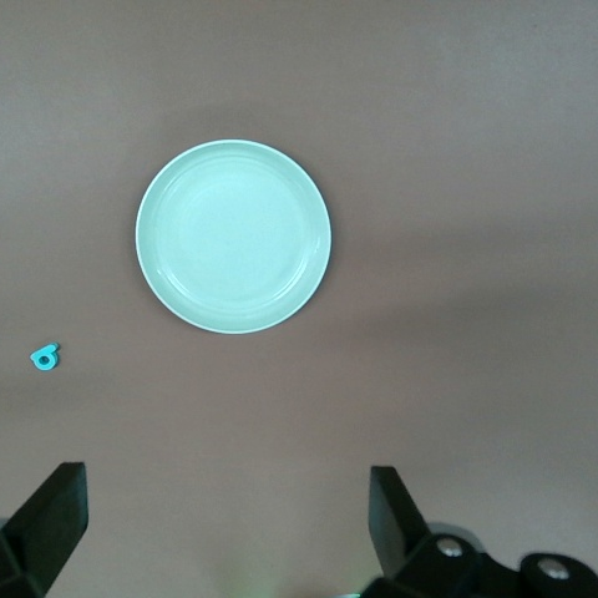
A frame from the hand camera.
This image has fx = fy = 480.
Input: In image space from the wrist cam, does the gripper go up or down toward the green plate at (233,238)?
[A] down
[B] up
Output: [B] up
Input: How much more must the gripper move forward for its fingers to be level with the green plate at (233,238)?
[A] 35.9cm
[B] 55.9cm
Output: [A] 35.9cm
